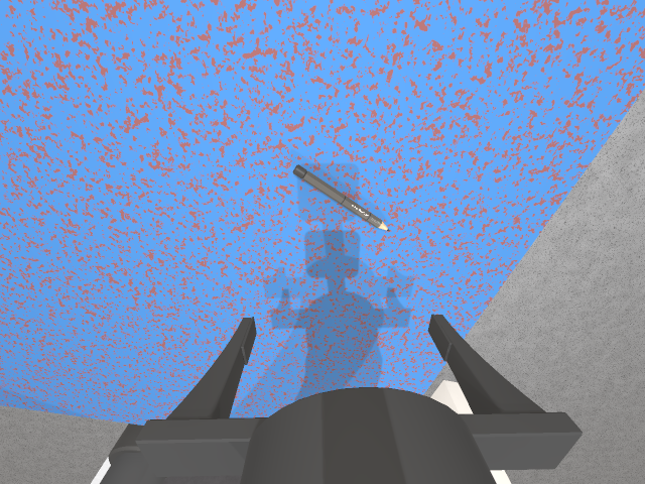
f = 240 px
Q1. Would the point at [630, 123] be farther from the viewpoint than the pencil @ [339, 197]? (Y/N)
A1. Y

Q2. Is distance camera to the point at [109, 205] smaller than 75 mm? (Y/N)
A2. N

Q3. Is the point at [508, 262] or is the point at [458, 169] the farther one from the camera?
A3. the point at [508, 262]

